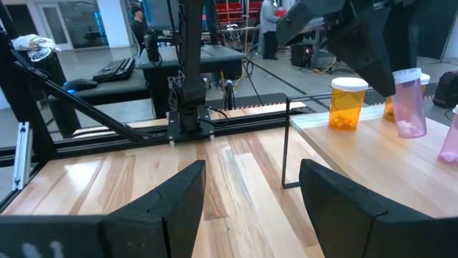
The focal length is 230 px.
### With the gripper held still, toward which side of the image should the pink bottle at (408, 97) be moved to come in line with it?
Left.

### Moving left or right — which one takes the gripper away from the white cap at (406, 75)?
Left.

